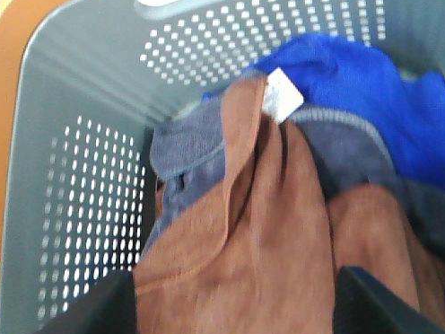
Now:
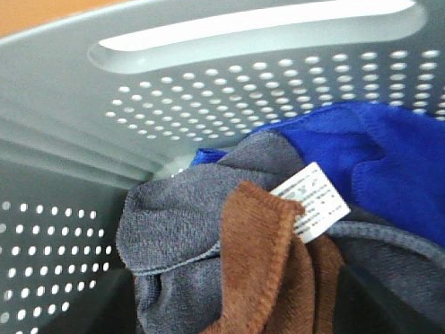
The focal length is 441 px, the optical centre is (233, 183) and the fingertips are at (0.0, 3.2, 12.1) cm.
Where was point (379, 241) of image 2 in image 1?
[325, 120]
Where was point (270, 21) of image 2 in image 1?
out of view
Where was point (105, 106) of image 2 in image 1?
[140, 49]
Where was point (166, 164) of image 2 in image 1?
[180, 110]
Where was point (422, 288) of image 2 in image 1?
[352, 146]
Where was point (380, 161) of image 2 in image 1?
[327, 76]
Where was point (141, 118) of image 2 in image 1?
[163, 60]
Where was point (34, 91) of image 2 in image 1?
[98, 35]
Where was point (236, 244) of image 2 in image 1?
[231, 117]
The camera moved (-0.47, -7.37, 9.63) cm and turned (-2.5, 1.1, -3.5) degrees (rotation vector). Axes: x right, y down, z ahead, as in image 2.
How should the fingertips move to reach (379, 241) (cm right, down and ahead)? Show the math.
In image 1: (325, 120)
Lens distortion: small
Corrected for the turn = (325, 120) rotated by (2.5, -1.1, 3.5) degrees = (321, 106)
Parallax in y = 106 − 241 = -135 px
Pixels from centre = 106 − 183 = -77 px
Depth = (focal length × move down − pixels from centre × move ahead) / parallax = (441 × (-7.37) − (-77) × 9.63) / (-135) = (-3250.17 − (-741.51)) / (-135) = -2508.66 / (-135) = 18.6 cm
Right of the camera = (x − centre x) × depth / focal length = (379 − 233) × 18.6 / 441 = 6.2 cm
Down from the camera = (y − centre y) × depth / focal length = (241 − 183) × 18.6 / 441 = 2.4 cm
Offset = (right, down, depth) − fingertips = (6.2, 2.4, 18.6) − (0.0, 3.2, 12.1) = (6.2, -0.8, 6.5) cm
Between the fingers? no
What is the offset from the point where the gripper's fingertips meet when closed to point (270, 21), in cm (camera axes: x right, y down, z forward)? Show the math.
In image 1: out of view, so can't triangulate
Depth ≈ 15.2 cm
Right of the camera = (x − centre x) × depth / focal length = (270 − 233) × 15.2 / 441 = 1.3 cm
Down from the camera = (y − centre y) × depth / focal length = (21 − 183) × 15.2 / 441 = -5.6 cm
Offset = (right, down, depth) − fingertips = (1.3, -5.6, 15.2) − (0.0, 3.2, 12.1) = (1.3, -8.8, 3.1) cm
Between the fingers? no
